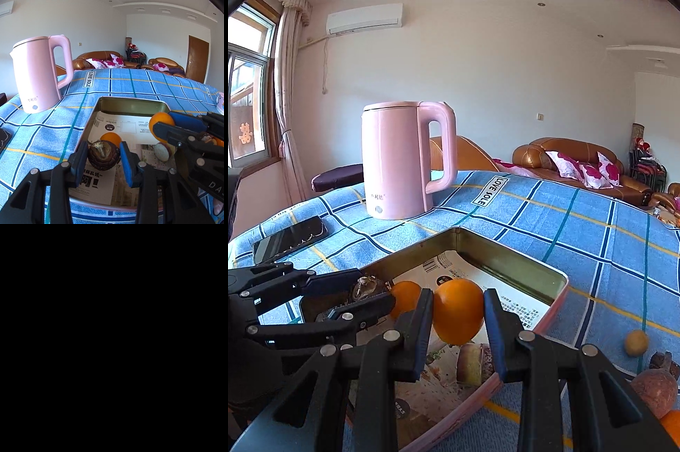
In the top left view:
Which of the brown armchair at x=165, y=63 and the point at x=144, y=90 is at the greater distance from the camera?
The brown armchair at x=165, y=63
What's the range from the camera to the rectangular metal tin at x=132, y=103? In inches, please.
8.9 inches
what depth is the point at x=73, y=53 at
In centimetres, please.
216.1 centimetres
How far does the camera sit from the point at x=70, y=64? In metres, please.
0.269 metres
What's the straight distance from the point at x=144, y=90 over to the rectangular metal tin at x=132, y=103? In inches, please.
5.8 inches
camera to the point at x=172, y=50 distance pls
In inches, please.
118.0 inches
